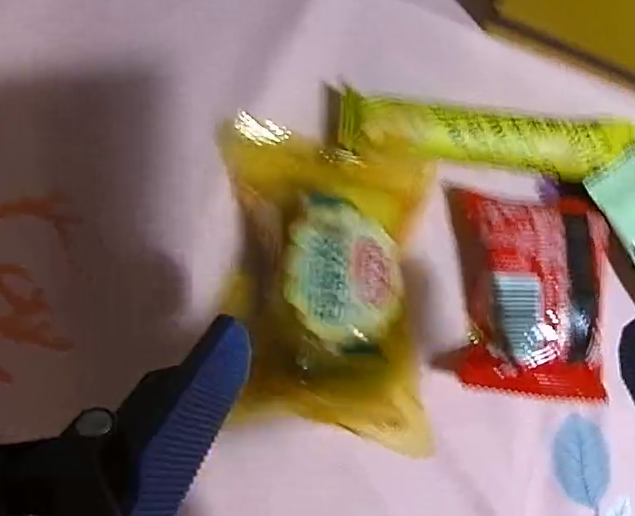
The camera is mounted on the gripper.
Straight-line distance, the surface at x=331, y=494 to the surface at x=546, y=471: 8cm.
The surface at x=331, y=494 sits 18cm from the camera.
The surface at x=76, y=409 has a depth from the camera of 18cm.
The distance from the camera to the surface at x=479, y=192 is 20cm.
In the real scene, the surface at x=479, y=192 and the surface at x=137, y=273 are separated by 14cm, point to point.
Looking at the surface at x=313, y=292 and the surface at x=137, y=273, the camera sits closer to the surface at x=313, y=292.
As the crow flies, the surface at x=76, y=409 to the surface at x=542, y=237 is 19cm.
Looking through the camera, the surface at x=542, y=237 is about 17cm away.
